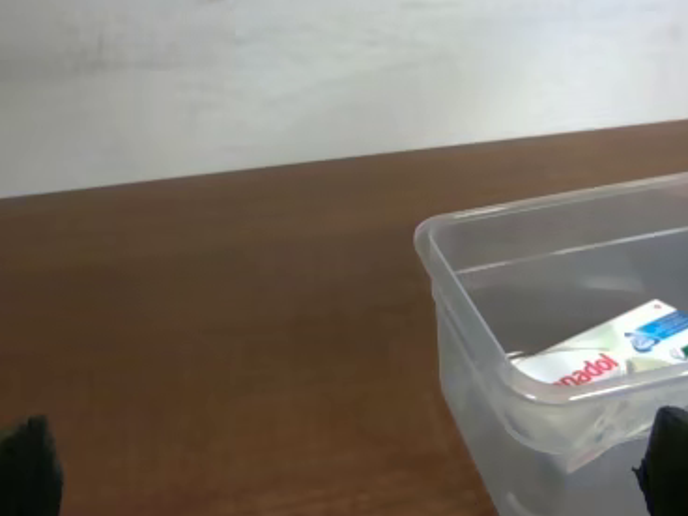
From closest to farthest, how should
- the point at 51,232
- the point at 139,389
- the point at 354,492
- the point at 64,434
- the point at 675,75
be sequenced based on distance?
the point at 354,492, the point at 64,434, the point at 139,389, the point at 51,232, the point at 675,75

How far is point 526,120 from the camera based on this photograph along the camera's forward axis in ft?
2.054

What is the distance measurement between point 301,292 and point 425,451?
161 mm

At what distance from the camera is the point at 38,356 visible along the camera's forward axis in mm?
397

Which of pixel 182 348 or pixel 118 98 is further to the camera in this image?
pixel 118 98

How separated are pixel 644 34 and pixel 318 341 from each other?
47.1 cm

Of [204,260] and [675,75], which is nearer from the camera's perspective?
[204,260]

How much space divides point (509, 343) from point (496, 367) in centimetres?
14.1

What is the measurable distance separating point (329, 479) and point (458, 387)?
7.7cm

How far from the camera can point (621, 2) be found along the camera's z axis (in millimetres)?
575

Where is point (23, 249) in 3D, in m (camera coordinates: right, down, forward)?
(-0.270, -0.007, 0.516)

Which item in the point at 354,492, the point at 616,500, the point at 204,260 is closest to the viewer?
the point at 616,500

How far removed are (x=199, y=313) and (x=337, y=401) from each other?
0.132 meters

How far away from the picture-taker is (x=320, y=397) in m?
0.345

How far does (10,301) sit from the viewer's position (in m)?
0.452

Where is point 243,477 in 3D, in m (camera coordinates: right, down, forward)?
(-0.049, 0.108, 0.304)

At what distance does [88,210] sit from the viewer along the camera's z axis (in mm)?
568

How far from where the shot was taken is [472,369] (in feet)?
0.748

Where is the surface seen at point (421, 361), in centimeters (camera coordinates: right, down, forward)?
(4.6, 6.1, 36.3)

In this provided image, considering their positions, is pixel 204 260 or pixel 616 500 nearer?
pixel 616 500

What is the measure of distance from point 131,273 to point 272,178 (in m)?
0.181

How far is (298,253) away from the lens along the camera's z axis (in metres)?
0.477

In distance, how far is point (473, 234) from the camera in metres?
0.307
